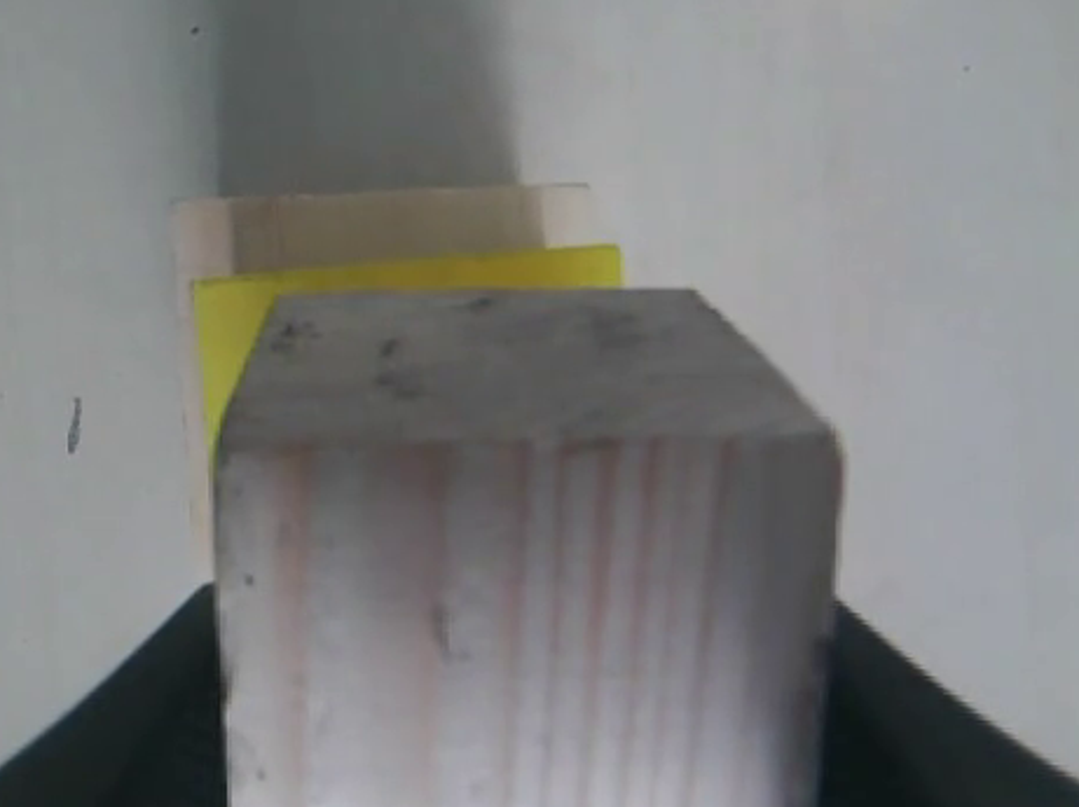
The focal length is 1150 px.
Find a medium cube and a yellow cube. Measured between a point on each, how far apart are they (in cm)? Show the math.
Medium cube: at (532, 621), depth ≈ 8.4 cm
Yellow cube: at (235, 328), depth ≈ 15.8 cm
Difference in the image plane ≈ 4.4 cm
Depth difference = 15.8 - 8.4 = 7.4 cm
Distance = √(difference in the image plane² + depth difference²) = √(4.4² + 7.4²) = 8.6 cm
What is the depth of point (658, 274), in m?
0.309
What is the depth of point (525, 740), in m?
0.085
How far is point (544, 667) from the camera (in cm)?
8.5
